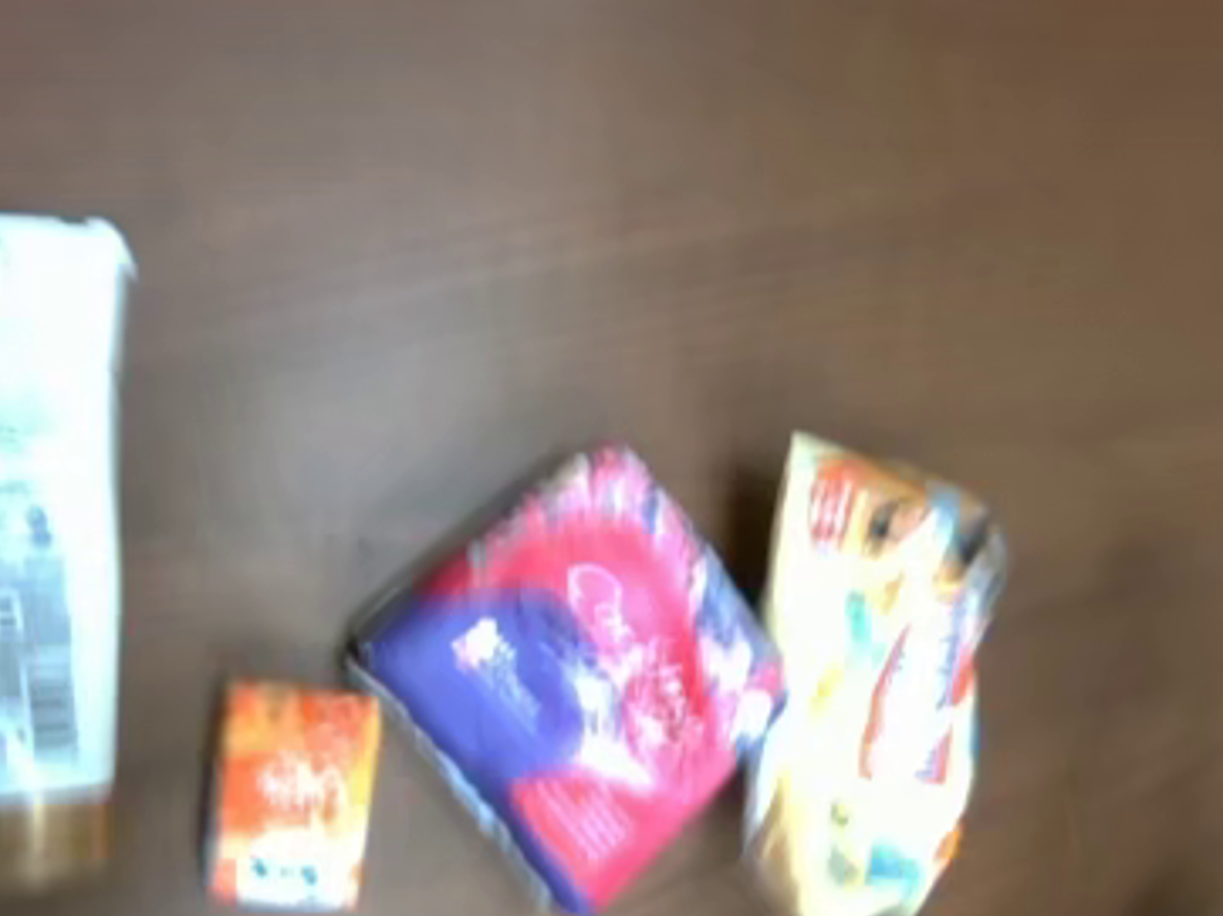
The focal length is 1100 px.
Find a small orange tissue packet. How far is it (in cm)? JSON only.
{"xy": [302, 735], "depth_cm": 38.2}
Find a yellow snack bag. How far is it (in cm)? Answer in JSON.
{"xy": [886, 545], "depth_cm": 42.5}
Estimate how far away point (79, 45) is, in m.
0.368
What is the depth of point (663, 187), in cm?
44.6
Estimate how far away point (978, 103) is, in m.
0.498
